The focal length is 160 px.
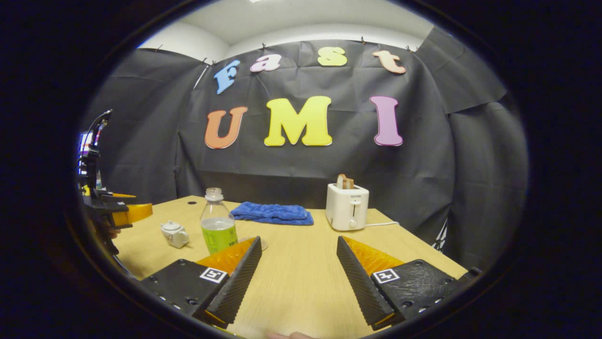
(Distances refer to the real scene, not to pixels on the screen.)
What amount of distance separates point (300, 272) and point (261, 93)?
1.036 meters

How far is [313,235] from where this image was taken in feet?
1.524

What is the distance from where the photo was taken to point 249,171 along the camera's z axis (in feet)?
2.648

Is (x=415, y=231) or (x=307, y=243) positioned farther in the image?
(x=415, y=231)

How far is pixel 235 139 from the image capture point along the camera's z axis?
846mm

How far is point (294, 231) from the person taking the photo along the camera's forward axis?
1.618 feet

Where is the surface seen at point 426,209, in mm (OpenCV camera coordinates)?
(677, 240, 584)

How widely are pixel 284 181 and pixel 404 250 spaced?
2.070 ft

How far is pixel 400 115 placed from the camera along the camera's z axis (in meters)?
0.634

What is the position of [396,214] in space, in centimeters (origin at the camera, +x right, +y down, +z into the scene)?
(49.5, 26.1, 63.8)

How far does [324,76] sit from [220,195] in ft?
3.036

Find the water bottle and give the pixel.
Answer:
(217, 228)

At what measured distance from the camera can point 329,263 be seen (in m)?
0.302

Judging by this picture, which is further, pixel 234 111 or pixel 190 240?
pixel 234 111

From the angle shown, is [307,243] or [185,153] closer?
[307,243]

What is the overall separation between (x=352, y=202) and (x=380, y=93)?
0.708m

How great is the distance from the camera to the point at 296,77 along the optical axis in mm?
803

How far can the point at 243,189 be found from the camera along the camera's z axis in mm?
808
